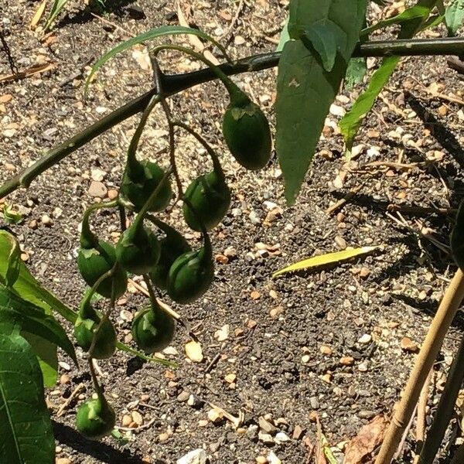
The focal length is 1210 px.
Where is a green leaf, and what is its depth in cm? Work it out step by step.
Pixel: (151, 36)
Edges: (94, 64), (206, 33)
Apparent span = sqrt((206 - 94)^2 + (64 - 33)^2) = 116 px
True span ≈ 3.7 cm
Distance from the camera = focal length * true span / apparent span = 1210 * 3.7 / 116 = 38.6 cm
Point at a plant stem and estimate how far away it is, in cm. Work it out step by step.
Pixel: (205, 146)
Edges: (180, 121), (224, 178)
Apparent span = sqrt((224 - 180)^2 + (178 - 121)^2) = 72 px
True span ≈ 2.4 cm
Distance from the camera = focal length * true span / apparent span = 1210 * 2.4 / 72 = 40.3 cm
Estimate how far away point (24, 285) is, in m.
0.44
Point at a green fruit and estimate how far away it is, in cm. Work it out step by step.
Pixel: (167, 254)
Edges: (158, 288), (173, 228)
Apparent span = sqrt((173 - 158)^2 + (288 - 228)^2) = 62 px
True span ≈ 2.2 cm
Distance from the camera = focal length * true span / apparent span = 1210 * 2.2 / 62 = 42.9 cm
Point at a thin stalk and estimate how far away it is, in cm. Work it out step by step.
Pixel: (210, 66)
Edges: (160, 45), (247, 97)
Apparent span = sqrt((247 - 160)^2 + (97 - 45)^2) = 101 px
True span ≈ 3.2 cm
Distance from the camera = focal length * true span / apparent span = 1210 * 3.2 / 101 = 38.3 cm
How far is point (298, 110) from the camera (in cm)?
33.5
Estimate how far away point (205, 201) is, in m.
0.41
